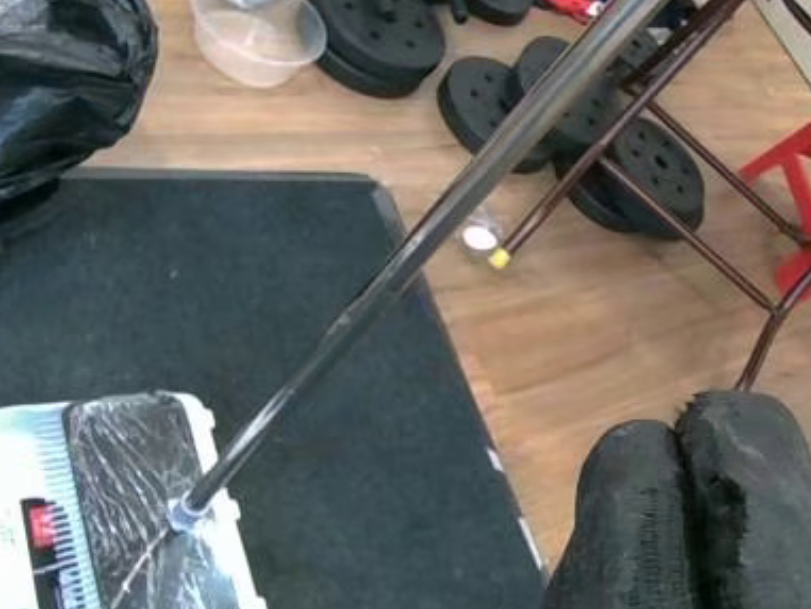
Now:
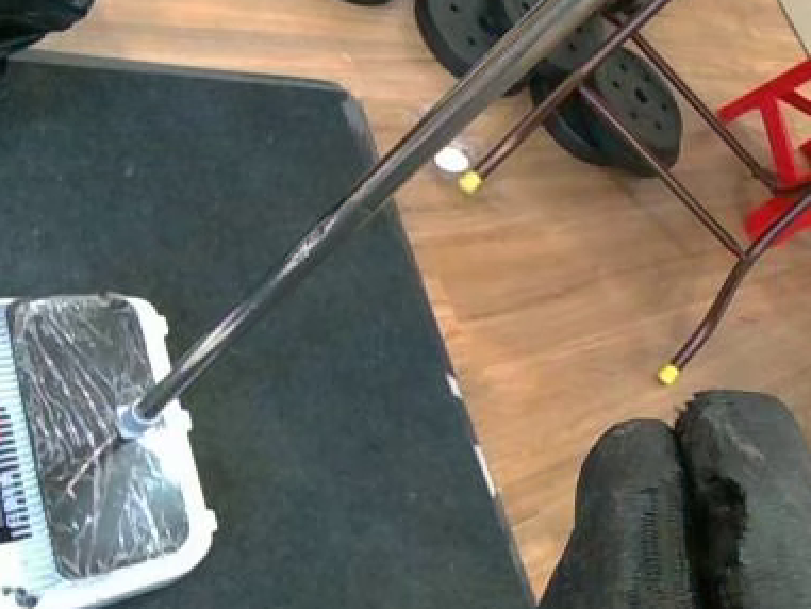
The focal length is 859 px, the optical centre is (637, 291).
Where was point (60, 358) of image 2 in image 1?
[113, 457]
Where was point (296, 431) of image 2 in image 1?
[342, 514]
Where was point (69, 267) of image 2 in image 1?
[120, 368]
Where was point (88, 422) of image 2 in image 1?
[141, 517]
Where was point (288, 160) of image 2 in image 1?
[323, 251]
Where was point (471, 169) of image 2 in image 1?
[499, 246]
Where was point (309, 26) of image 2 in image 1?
[338, 123]
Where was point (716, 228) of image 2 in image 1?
[745, 285]
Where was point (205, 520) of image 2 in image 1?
[256, 608]
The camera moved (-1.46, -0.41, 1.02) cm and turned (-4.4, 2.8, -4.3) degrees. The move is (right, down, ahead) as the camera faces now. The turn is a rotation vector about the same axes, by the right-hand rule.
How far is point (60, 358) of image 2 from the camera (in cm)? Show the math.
Match in image 1: (113, 457)
Lens distortion: small
With the camera's turn undone = (113, 457) rotated by (4.4, -2.8, 4.3) degrees = (51, 352)
Disparity in x = 51 - 60 = -9 px, too small to triangulate
Depth: about 63.5 cm
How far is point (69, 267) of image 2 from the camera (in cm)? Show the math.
Match in image 1: (120, 368)
Lens distortion: small
With the camera's turn undone = (120, 368) rotated by (4.4, -2.8, 4.3) degrees = (60, 262)
Disparity in x = 60 - 69 = -9 px, too small to triangulate
Depth: about 73.5 cm
